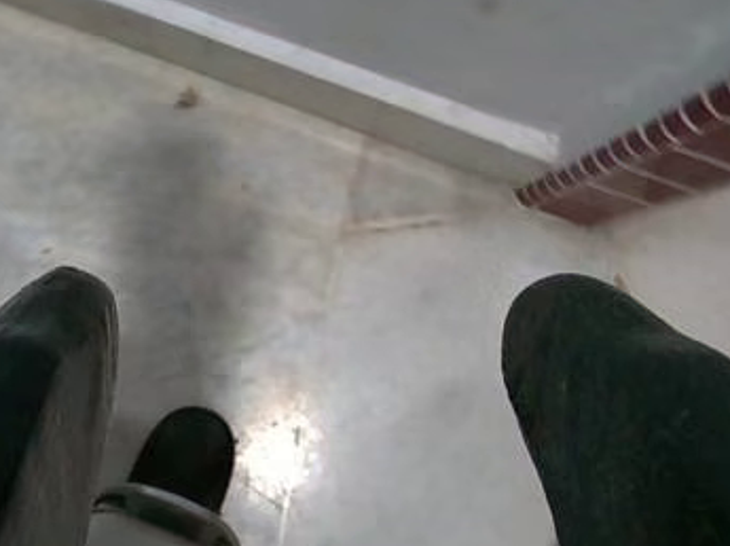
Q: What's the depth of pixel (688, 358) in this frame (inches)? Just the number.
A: 3.1
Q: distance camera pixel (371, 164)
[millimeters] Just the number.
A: 662
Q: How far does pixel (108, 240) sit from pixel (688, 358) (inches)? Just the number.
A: 23.3
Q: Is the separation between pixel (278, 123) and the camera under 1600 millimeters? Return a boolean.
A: True
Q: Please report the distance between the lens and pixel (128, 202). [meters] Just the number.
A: 0.632
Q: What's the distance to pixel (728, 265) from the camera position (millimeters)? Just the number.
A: 690
